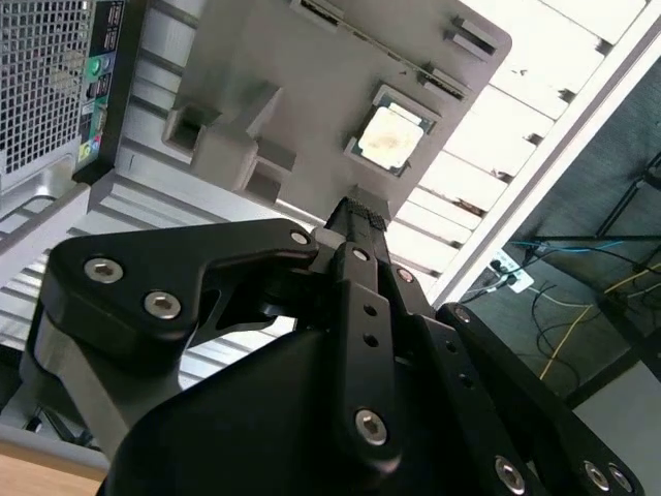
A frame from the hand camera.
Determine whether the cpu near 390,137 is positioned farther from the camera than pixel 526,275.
no
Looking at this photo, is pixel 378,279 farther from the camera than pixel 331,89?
no
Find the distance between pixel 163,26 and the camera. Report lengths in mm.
315
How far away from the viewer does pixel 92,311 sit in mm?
68
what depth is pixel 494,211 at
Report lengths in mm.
387
